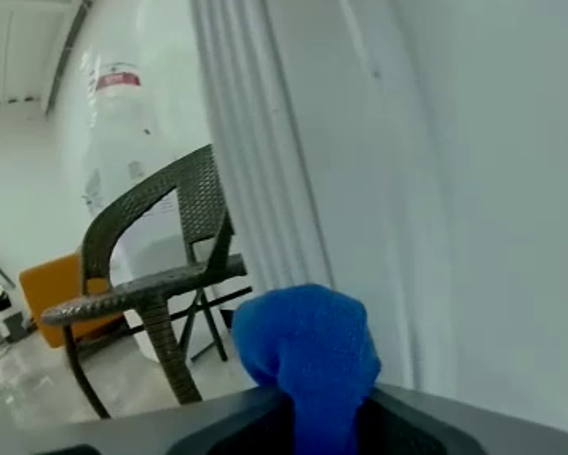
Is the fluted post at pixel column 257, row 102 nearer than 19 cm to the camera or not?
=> Yes.
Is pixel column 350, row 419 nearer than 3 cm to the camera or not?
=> No.
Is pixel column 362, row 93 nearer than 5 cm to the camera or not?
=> No.
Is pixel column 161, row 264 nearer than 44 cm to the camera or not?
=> No.
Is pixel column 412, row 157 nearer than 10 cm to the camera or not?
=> Yes.
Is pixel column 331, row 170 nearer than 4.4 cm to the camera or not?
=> No.
